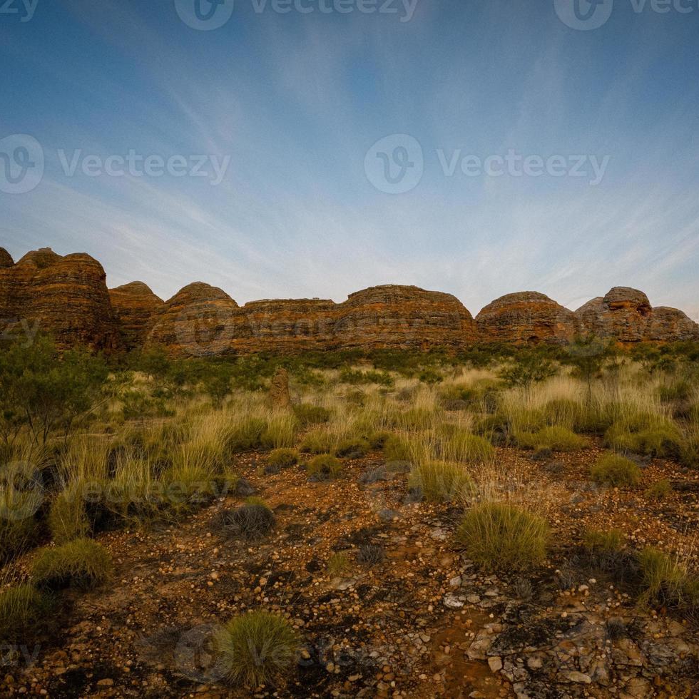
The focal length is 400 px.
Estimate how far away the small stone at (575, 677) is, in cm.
242.4
